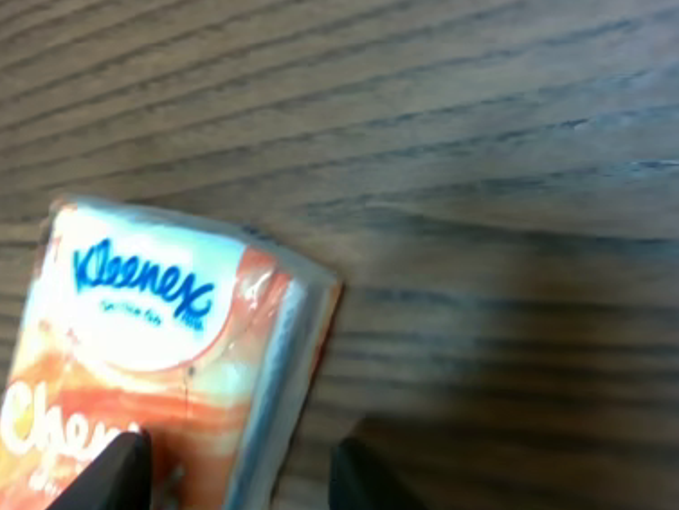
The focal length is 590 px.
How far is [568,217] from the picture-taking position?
10.1cm

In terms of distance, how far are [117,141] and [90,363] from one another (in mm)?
54

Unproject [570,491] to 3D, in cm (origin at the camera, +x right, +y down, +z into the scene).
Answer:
(3.6, 3.8, 10.0)

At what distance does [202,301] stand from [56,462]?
0.140 ft

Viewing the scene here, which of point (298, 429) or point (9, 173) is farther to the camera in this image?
point (9, 173)

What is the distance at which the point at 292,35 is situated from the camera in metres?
0.115

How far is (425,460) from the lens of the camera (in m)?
0.106

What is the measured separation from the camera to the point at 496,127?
0.341 ft

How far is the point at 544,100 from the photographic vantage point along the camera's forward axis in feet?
0.334

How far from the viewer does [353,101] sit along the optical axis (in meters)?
0.111

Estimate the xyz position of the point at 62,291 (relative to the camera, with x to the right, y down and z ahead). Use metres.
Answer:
(-0.050, 0.007, 0.100)

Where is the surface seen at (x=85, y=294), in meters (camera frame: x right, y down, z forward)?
(-0.045, 0.007, 0.098)

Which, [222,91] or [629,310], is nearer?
[629,310]

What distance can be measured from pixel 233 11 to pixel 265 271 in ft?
0.197

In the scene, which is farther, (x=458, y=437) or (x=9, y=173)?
(x=9, y=173)

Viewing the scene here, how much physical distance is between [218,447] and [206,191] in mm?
53

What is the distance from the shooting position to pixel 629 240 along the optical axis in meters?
0.098

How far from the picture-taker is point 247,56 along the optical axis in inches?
4.62

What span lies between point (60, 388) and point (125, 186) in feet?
0.155

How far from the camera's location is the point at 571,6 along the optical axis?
101 millimetres

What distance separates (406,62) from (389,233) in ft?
0.102
